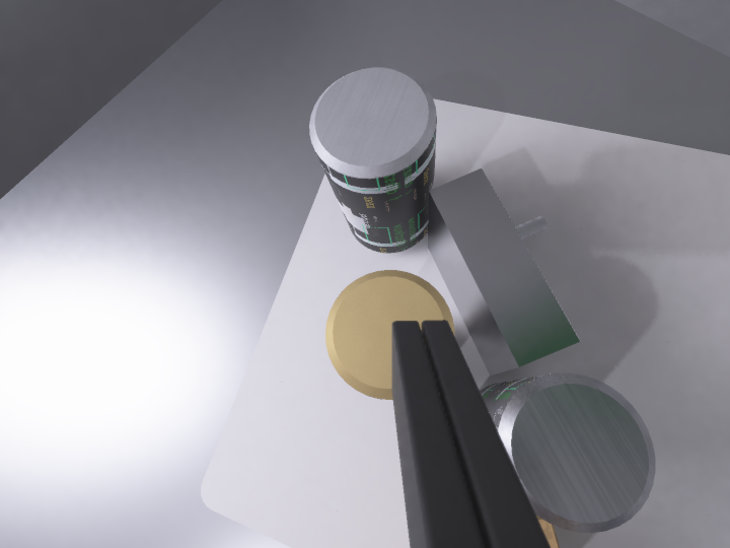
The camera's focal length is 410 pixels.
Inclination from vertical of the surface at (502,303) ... 90 degrees
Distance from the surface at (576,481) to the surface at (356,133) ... 17.3 cm
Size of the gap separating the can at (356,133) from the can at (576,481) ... 11.1 cm
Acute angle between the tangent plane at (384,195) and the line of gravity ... 0 degrees
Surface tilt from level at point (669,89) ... 0 degrees
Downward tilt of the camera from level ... 72 degrees
